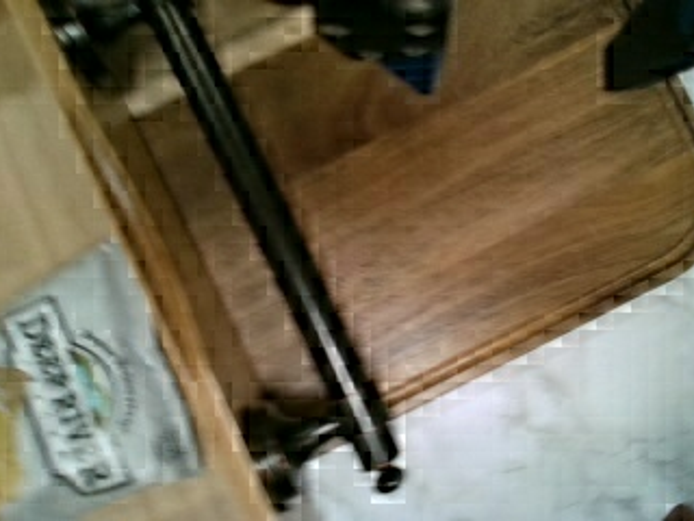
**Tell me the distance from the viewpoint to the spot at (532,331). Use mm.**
380

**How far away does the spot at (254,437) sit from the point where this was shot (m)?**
0.298

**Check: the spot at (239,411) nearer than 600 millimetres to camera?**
Yes.

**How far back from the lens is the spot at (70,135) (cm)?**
29.5

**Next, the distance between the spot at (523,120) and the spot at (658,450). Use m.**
0.210

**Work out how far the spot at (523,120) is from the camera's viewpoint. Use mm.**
385

